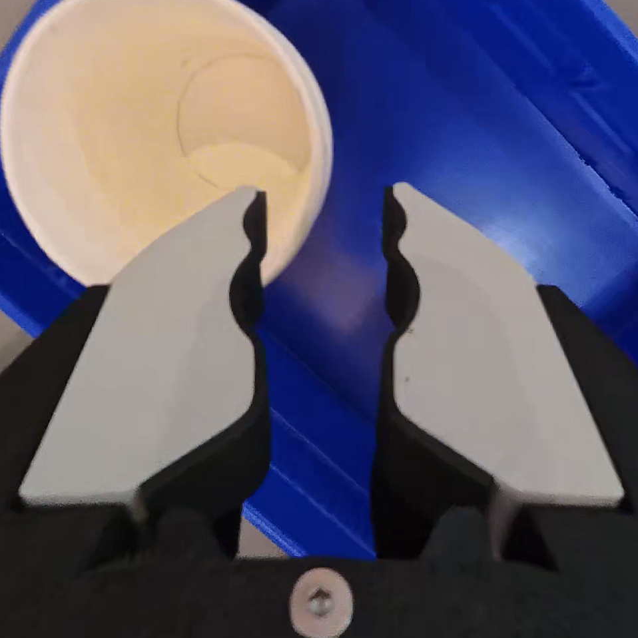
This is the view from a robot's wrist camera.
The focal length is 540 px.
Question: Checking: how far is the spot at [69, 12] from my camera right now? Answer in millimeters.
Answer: 129 millimeters

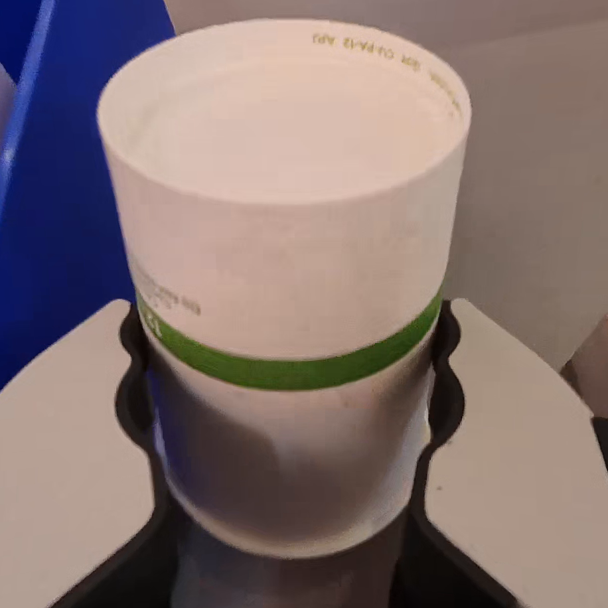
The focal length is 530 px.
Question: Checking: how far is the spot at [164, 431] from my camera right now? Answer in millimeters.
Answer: 126 millimeters

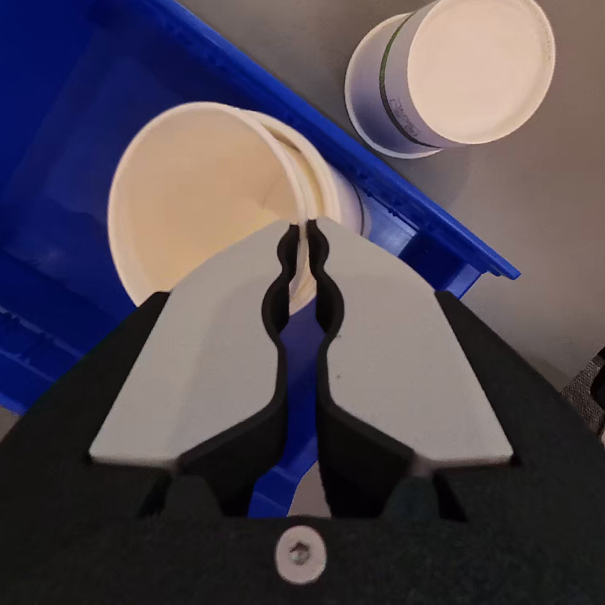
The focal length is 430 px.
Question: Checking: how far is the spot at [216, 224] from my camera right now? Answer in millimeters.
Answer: 176 millimeters

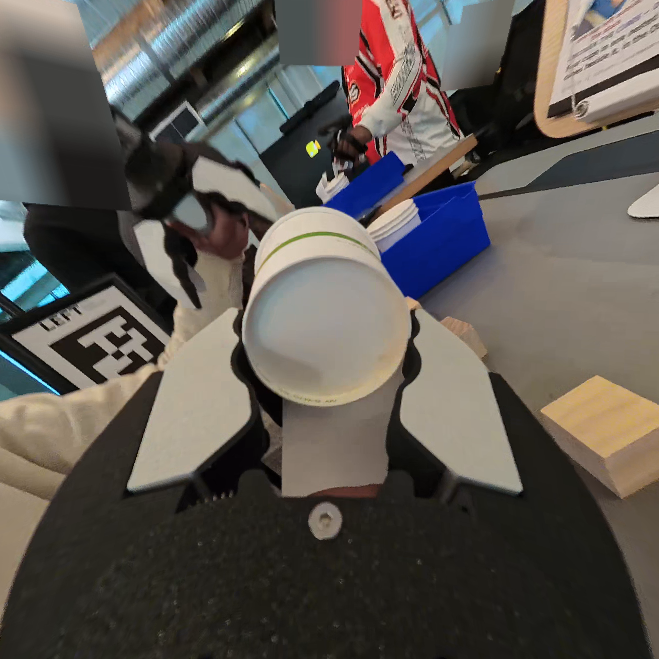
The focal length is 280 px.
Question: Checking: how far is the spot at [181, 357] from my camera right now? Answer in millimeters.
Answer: 93 millimeters

